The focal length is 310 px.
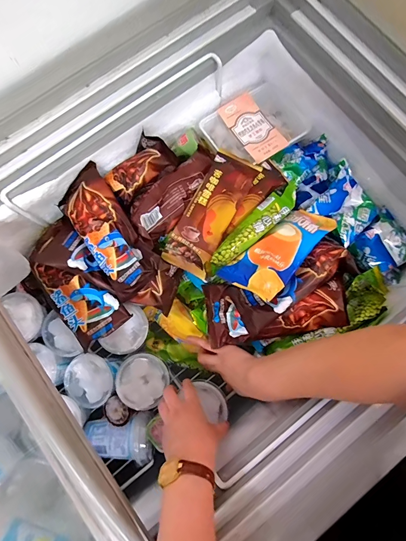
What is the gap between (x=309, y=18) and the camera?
1.608ft

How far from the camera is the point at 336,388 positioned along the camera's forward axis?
13.13 inches

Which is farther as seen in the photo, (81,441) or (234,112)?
(234,112)

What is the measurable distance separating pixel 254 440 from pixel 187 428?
10.1 centimetres

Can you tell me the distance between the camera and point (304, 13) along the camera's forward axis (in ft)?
1.615

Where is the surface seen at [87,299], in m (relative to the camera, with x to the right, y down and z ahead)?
(-0.187, 0.048, 0.503)

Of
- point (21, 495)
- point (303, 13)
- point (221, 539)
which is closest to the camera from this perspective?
point (221, 539)

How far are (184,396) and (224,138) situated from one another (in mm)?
467

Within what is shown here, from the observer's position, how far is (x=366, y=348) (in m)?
0.294

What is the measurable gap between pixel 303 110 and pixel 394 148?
7.04 inches

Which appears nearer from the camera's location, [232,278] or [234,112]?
[232,278]

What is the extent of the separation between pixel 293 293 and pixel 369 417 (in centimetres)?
17.3

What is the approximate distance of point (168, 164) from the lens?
0.492 meters

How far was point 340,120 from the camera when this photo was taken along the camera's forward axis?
0.521m

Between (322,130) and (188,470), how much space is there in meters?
0.574

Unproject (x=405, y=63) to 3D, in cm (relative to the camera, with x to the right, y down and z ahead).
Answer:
(28.2, -28.9, 43.1)

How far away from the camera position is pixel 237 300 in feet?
1.512

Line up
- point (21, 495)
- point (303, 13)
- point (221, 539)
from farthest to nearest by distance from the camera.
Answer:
point (303, 13) → point (21, 495) → point (221, 539)

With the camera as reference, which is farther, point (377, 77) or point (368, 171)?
point (368, 171)

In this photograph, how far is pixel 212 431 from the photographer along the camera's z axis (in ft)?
1.320

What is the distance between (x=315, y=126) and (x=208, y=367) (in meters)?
0.474

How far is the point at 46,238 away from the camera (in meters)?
0.518

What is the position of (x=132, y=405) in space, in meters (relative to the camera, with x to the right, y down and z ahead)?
(-0.113, 0.216, 0.494)
